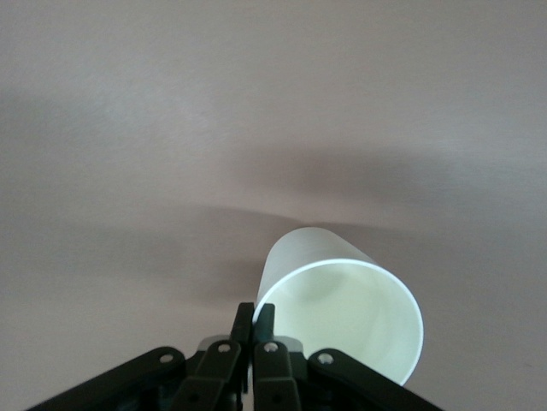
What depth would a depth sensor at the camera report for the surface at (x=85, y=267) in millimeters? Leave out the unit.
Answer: 244
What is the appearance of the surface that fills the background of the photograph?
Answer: It is a plain, smooth, greyish surface with soft shadows across it.
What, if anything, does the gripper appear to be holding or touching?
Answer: The rim of a white cup.
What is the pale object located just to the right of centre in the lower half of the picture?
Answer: It is a plain white cup with its open end facing the camera.
